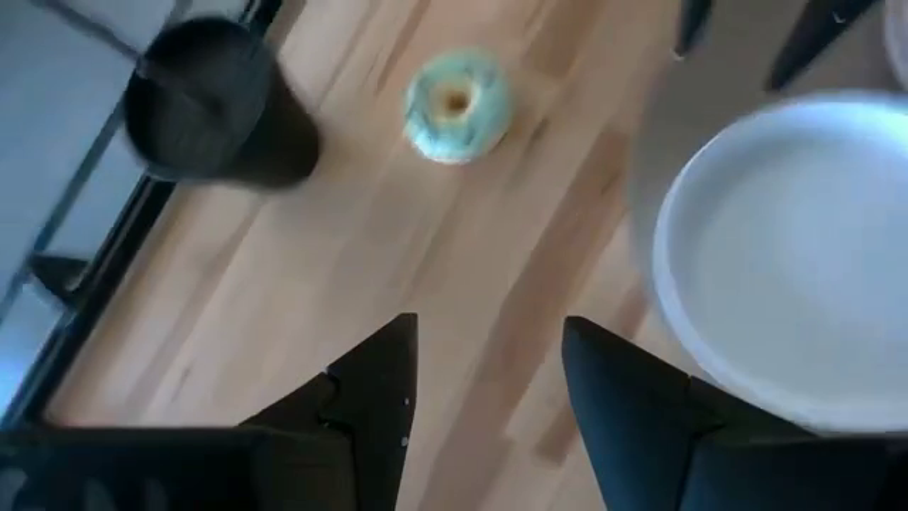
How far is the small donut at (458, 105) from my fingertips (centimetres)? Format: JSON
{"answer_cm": 26.6}

